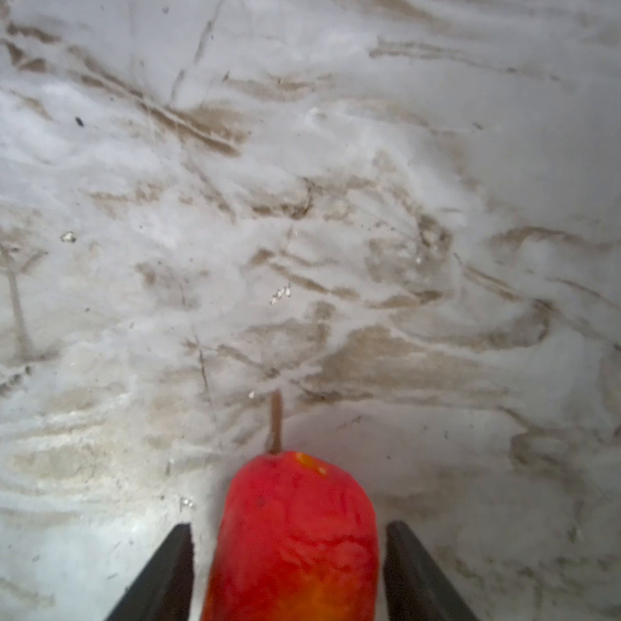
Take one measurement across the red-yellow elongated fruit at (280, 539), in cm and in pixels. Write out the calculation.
Physical size ≈ 3.7 cm
Opposite edges: (219, 526), (379, 560)
Size in pixels = √((379 - 219)² + (560 - 526)²) = 164 px
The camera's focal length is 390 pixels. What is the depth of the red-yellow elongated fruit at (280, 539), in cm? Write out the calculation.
Distance from the camera = focal length · physical size / size in pixels = 390 · 3.7 / 164 = 8.8 cm
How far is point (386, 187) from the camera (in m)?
0.109
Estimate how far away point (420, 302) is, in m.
0.108
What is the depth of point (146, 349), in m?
0.110
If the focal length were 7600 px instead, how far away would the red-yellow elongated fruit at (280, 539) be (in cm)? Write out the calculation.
Distance from the camera = focal length · physical size / size in pixels = 7600 · 3.7 / 164 = 171.5 cm
